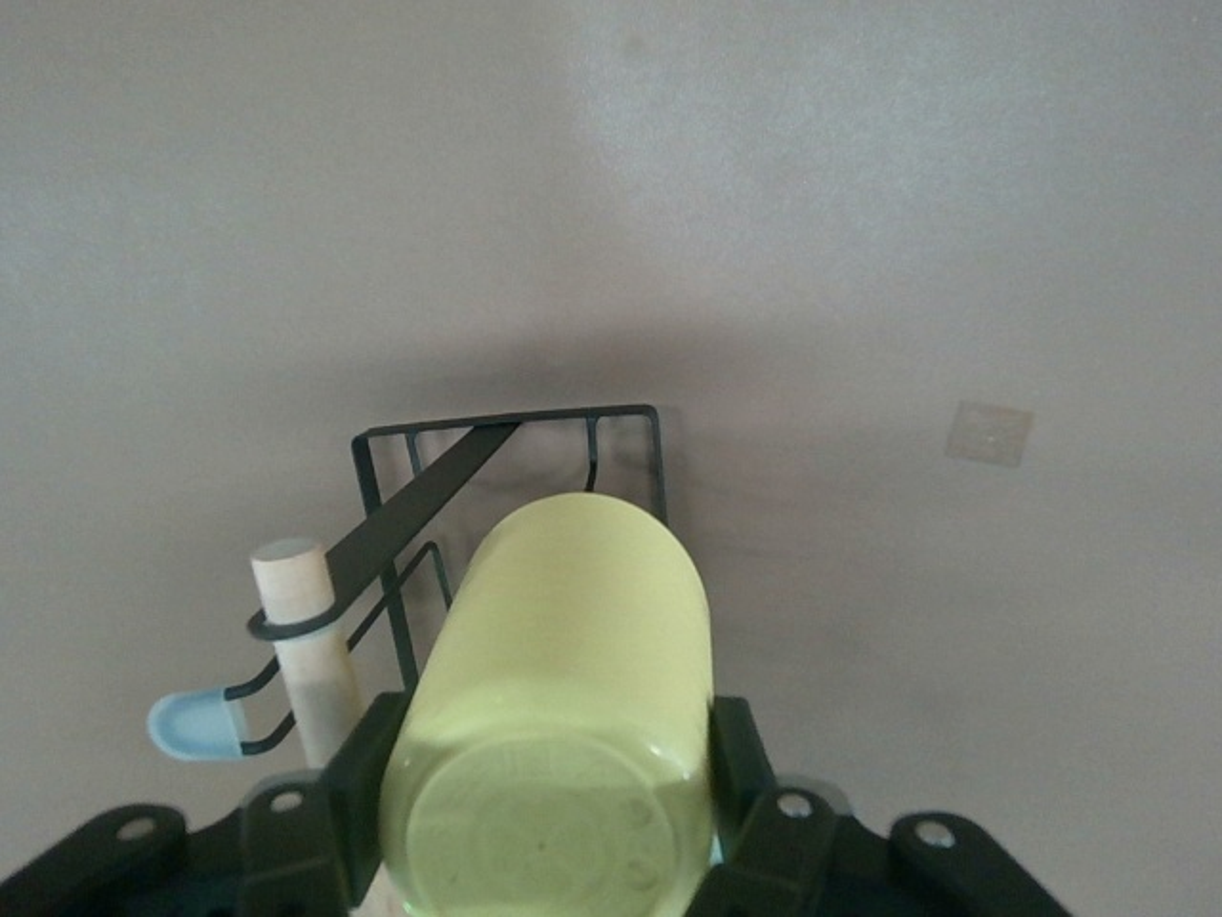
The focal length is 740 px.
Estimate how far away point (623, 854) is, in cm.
11.9
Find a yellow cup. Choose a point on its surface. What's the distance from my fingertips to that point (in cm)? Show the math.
Where the fingertips would meet: pixel (567, 730), depth ≈ 16.4 cm
Yellow cup: pixel (545, 788), depth ≈ 11.7 cm
Ahead = object depth − fingertip depth = 11.7 − 16.4 = -4.7 cm
Right of the fingertips ≈ 0.0 cm
Down from the fingertips ≈ -0.8 cm
Total distance = √(ahead² + right² + down²) = √((-4.7)² + 0.0² + (-0.8)²) = 4.8 cm
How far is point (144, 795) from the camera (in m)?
0.402
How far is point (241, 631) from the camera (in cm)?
36.4
